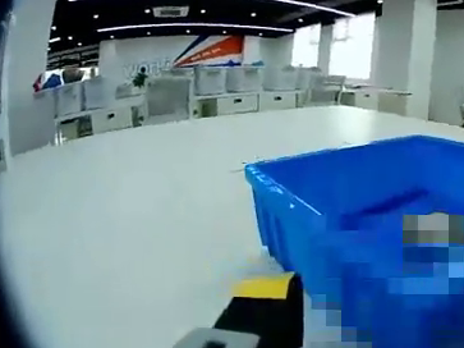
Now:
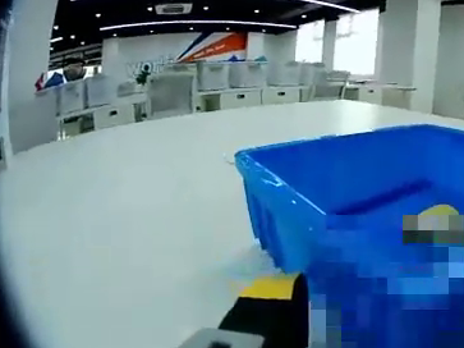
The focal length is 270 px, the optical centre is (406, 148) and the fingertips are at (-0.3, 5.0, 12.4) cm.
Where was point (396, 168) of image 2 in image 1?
[394, 178]
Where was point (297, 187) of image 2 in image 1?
[303, 197]
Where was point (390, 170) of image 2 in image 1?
[388, 180]
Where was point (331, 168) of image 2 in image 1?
[334, 178]
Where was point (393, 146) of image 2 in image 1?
[391, 157]
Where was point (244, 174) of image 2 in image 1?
[254, 185]
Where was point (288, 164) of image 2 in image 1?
[294, 175]
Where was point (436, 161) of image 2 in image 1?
[433, 171]
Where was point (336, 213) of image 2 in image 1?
[340, 220]
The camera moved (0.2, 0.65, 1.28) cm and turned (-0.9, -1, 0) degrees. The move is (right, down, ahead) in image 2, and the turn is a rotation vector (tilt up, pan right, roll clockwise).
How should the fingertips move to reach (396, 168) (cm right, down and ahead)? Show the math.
Same point in image 1: (394, 178)
Lens distortion: small
With the camera's turn undone = (394, 178) rotated by (0.9, 1, 0) degrees = (399, 174)
Disparity in y = 174 - 168 = 6 px, too small to triangulate
Depth by eye ≈ 29.2 cm
Right of the camera = (x - centre x) × depth / focal length = (396 - 406) × 29.2 / 270 = -1.1 cm
Down from the camera = (y - centre y) × depth / focal length = (168 - 148) × 29.2 / 270 = 2.2 cm
Offset = (right, down, depth) - fingertips = (-1.1, 2.2, 29.2) - (-0.3, 5.0, 12.4) = (-0.8, -2.8, 16.8) cm
Is that point where the fingertips would close? no
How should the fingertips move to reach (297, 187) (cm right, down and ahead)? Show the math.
Same point in image 1: (303, 197)
Lens distortion: too large to triangulate
Depth by eye ≈ 20.0 cm
Right of the camera ≈ -8.7 cm
Down from the camera ≈ 3.1 cm
Offset = (right, down, depth) - fingertips = (-8.7, 3.1, 20.0) - (-0.3, 5.0, 12.4) = (-8.4, -1.9, 7.6) cm
Is that point where the fingertips would close? no
